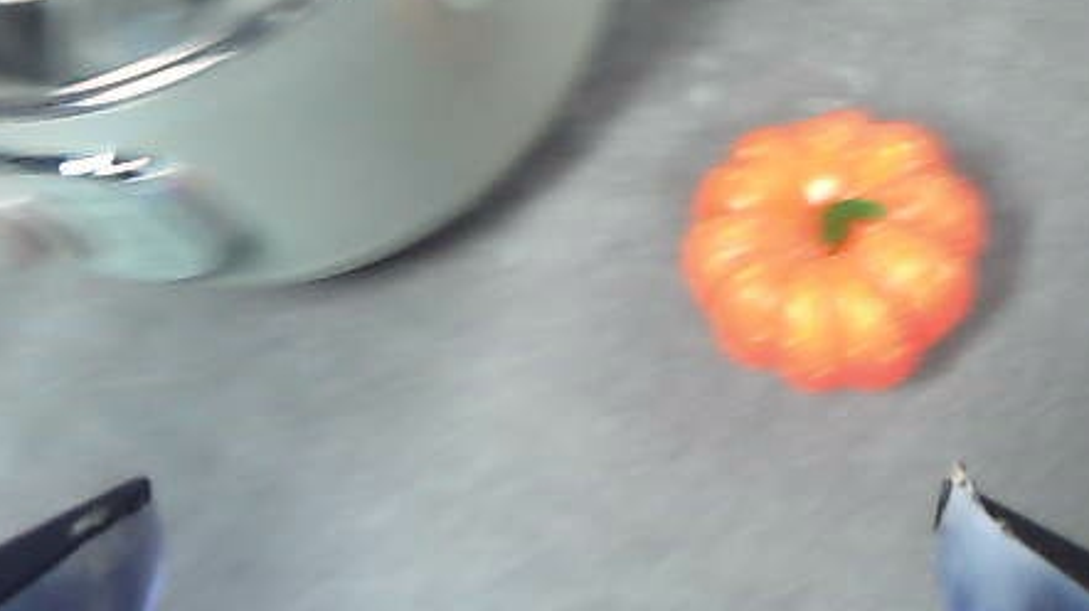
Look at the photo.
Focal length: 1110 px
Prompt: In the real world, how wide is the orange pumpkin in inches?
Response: 3.1

